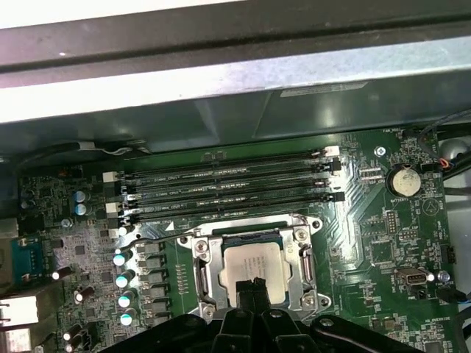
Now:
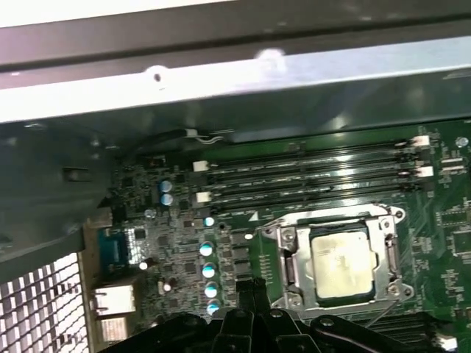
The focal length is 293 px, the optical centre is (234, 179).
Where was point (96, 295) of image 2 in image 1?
[1, 306]
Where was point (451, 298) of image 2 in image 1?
[369, 308]
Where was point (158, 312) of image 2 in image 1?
[75, 321]
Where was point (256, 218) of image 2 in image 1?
[172, 228]
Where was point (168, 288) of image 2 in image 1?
[81, 298]
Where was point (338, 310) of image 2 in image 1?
hidden
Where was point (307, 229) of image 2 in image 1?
[220, 240]
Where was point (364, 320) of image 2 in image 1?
hidden
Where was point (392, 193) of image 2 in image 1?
[309, 202]
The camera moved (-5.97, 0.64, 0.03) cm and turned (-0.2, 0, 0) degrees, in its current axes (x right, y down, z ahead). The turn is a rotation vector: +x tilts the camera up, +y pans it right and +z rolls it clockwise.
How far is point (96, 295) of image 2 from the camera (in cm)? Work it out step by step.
Match in image 1: (1, 306)
Lens distortion: small
Corrected for the turn = (1, 306) rotated by (0.2, 0, 0) degrees = (1, 305)
Shift in x = 1 - 96 = -95 px
Pixels from centre = 1 - 234 = -233 px
Depth = (focal length * move right - pixels from centre * move ahead) / shift = (293 * (-5.97) - (-233) * 0.03) / (-95) = (-1749.21 - (-6.99)) / (-95) = -1742.22 / (-95) = 18.3 cm
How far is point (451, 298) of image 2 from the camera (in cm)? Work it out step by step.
Match in image 1: (369, 308)
Lens distortion: small
Corrected for the turn = (369, 308) rotated by (0.2, 0, 0) degrees = (369, 307)
Shift in x = 369 - 451 = -82 px
Pixels from centre = 369 - 234 = 135 px
Depth = (focal length * move right - pixels from centre * move ahead) / shift = (293 * (-5.97) - 135 * 0.03) / (-82) = (-1749.21 - 4.05) / (-82) = -1753.26 / (-82) = 21.4 cm
